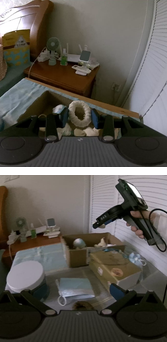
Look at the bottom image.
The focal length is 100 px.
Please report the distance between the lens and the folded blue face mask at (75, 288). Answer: 21.0cm
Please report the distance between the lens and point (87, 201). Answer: 88.4cm
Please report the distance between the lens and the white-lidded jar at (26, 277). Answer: 17.5cm
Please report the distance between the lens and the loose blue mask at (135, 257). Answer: 25.2cm
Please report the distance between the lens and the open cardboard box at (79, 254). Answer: 29.3cm
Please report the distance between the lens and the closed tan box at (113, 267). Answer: 22.7cm
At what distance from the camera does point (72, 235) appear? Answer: 39.2cm
